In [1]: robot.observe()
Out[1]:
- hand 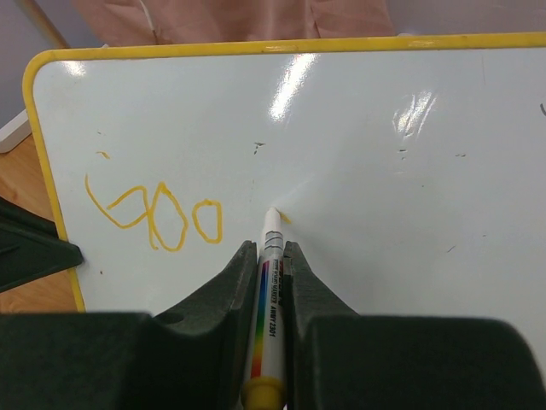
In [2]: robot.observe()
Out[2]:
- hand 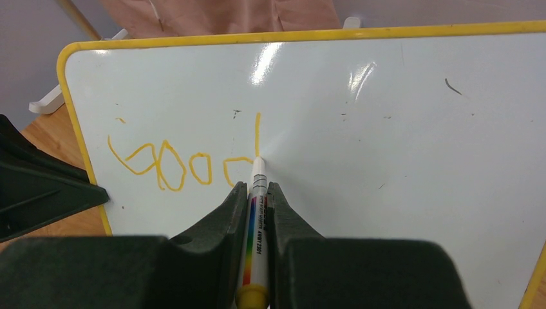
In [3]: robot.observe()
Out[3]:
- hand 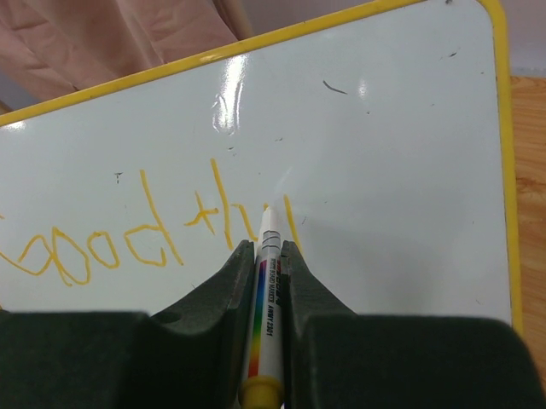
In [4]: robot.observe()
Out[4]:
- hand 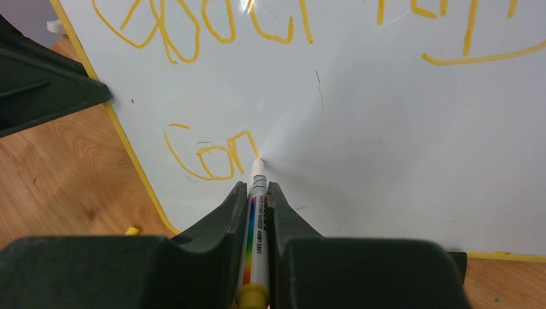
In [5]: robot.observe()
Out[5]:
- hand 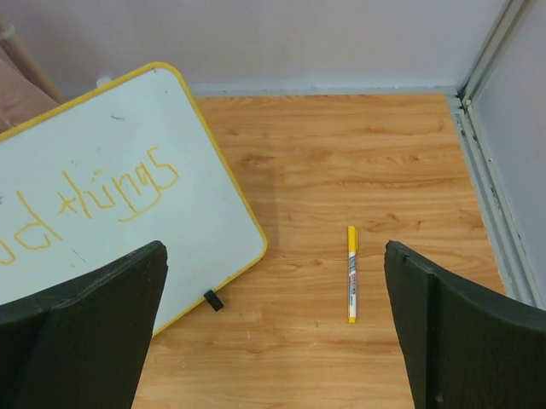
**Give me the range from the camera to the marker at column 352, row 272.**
approximately 51.1 cm

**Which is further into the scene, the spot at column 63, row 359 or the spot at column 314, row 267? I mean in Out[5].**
the spot at column 314, row 267

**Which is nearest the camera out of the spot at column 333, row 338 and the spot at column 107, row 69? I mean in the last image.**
the spot at column 333, row 338

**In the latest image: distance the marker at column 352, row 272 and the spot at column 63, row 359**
approximately 45.9 cm

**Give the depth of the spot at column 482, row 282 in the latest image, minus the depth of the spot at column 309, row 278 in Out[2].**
46.9 cm

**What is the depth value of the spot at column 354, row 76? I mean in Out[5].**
approximately 68.8 cm

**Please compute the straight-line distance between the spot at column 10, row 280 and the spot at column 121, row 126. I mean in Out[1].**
approximately 12.5 cm

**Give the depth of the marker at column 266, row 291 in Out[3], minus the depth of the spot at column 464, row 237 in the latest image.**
-42.8 cm

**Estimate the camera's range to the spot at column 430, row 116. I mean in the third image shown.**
approximately 18.7 cm

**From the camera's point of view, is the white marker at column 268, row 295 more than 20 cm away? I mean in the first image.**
no

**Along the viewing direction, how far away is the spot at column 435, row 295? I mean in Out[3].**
approximately 22.2 cm

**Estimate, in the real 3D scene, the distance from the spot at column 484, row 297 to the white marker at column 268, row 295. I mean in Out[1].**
approximately 13.4 cm

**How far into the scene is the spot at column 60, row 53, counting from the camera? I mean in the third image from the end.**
approximately 35.5 cm

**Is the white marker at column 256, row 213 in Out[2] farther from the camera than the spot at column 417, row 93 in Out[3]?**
no

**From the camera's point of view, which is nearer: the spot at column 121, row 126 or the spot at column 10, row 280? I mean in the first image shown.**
the spot at column 121, row 126

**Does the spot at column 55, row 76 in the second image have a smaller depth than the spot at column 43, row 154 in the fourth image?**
no

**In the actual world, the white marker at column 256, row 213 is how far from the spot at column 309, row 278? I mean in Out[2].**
approximately 8.3 cm

